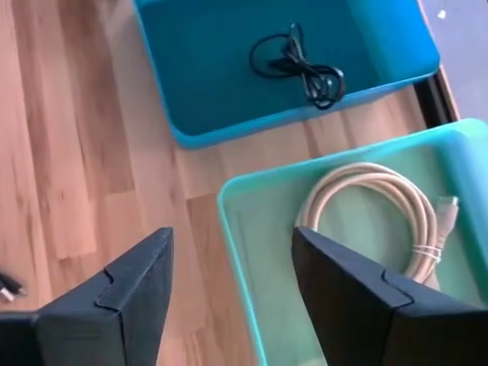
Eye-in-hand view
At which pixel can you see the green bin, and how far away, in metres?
(475, 174), 0.31 metres
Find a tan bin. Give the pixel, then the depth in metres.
There isn't a tan bin in this view.
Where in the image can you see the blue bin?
(281, 61)
